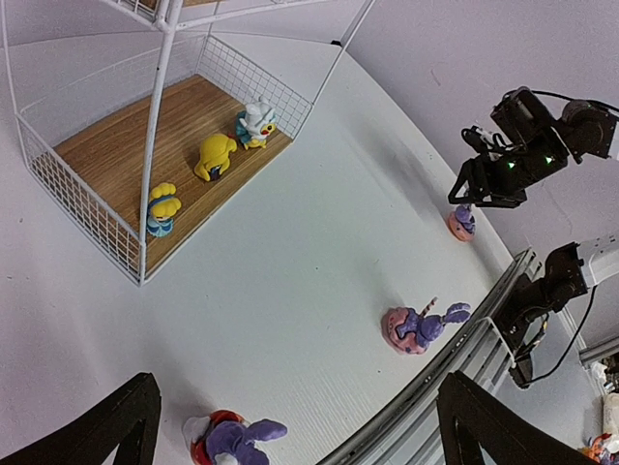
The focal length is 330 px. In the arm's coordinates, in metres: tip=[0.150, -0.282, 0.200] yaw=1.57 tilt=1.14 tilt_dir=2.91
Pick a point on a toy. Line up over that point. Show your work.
Toy: pixel (216, 149)
Spot straight below the gripper: (194, 416)
Gap right in the image ≈ -0.030 m, after correcting for the viewing angle (in raw pixels, the point is right of the landing spot)
Gap up in the image ≈ 0.245 m
Image right, in the arm's axes = (cos(yaw), sin(yaw)) = (cos(1.57), sin(1.57)) = (0.001, 1.000)
Image up, in the arm's axes = (-sin(yaw), cos(yaw)) = (-1.000, 0.001)
Move = gap right × image right + gap up × image up = -0.030 × (0.001, 1.000) + 0.245 × (-1.000, 0.001) = (-0.245, -0.030) m
Goal = tip + move = (0.150, -0.282) + (-0.245, -0.030) = (-0.095, -0.312) m
Distance to move = √((-0.245)² + (-0.030)²) = 0.247 m
Lined up before the move (within 0.02 m)? 0.247 ≥ 0.02, so no
